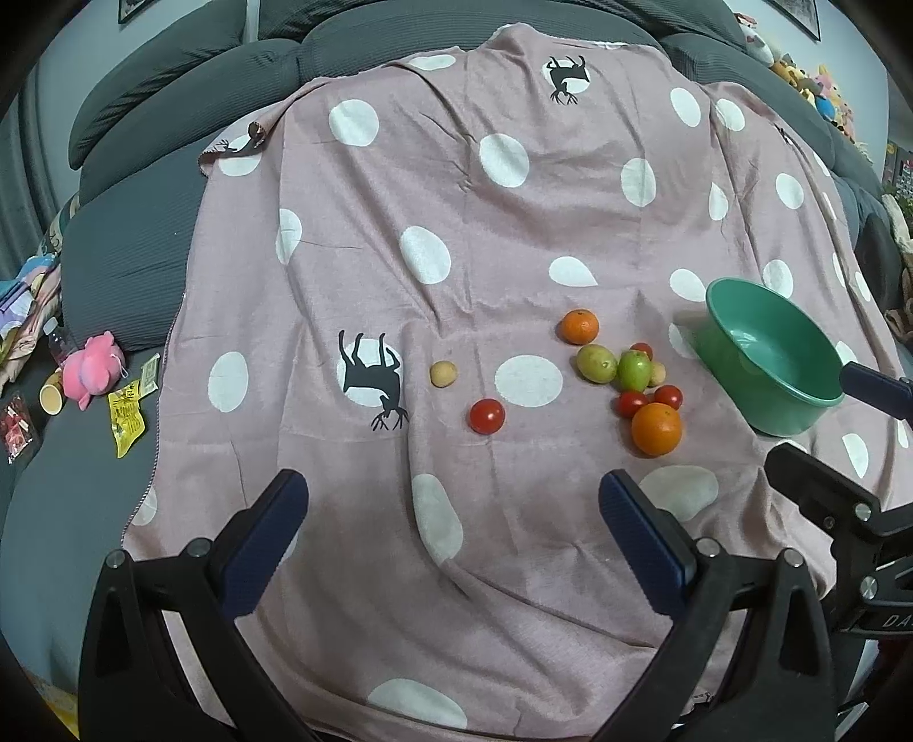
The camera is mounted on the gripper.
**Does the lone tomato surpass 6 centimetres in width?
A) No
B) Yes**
A)

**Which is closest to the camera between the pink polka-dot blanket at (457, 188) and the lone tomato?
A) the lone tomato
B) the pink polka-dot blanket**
A)

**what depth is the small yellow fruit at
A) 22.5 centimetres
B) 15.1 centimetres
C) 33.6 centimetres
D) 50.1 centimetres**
C)

